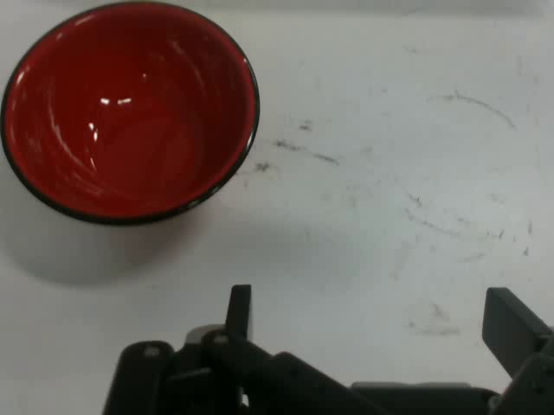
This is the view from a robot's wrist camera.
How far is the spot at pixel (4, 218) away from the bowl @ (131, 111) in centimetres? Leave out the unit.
11.2
